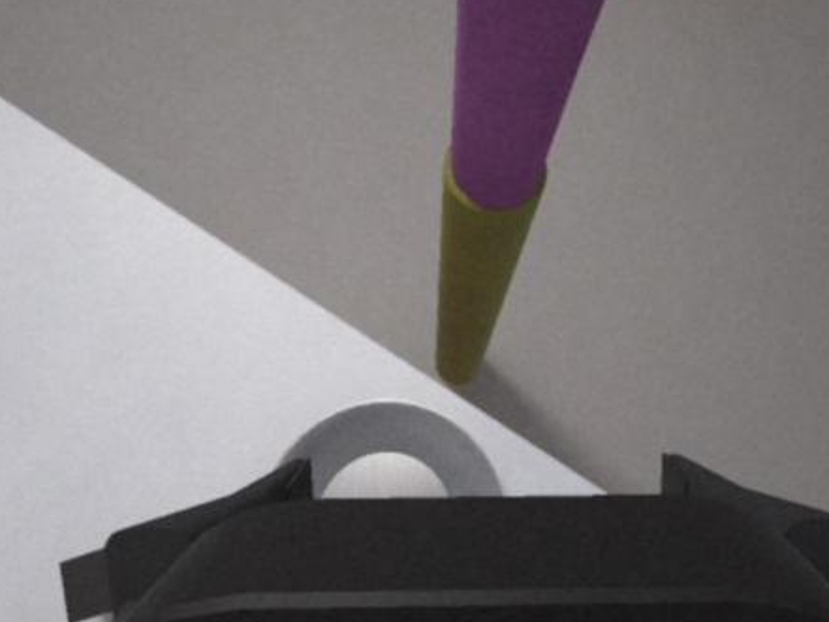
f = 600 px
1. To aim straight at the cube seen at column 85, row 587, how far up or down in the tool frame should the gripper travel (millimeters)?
158 millimetres down
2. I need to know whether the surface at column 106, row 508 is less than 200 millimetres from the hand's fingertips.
No
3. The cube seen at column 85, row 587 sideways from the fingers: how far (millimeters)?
251 millimetres to the left
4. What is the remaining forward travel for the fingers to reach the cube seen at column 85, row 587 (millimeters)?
Around 188 millimetres
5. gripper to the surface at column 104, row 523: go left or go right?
Left
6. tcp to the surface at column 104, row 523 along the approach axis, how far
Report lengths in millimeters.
Around 239 millimetres
